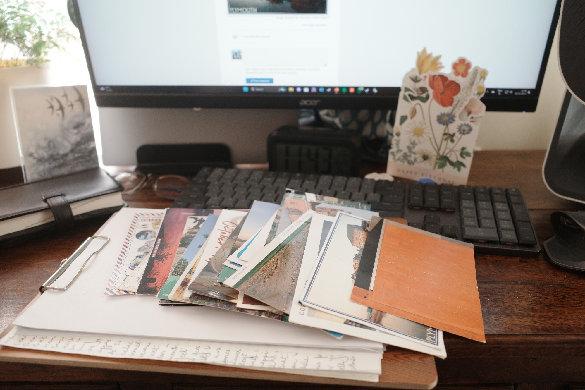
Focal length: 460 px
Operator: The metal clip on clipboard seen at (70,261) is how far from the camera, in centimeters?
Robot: 46.1
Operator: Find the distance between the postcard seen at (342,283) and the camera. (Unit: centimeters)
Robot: 40.8
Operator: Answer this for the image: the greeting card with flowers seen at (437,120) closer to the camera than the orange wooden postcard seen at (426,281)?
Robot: no
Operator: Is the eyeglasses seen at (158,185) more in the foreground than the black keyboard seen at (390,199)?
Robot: no
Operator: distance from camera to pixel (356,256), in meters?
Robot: 0.437
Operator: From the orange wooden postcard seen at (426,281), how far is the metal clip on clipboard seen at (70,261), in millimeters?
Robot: 346
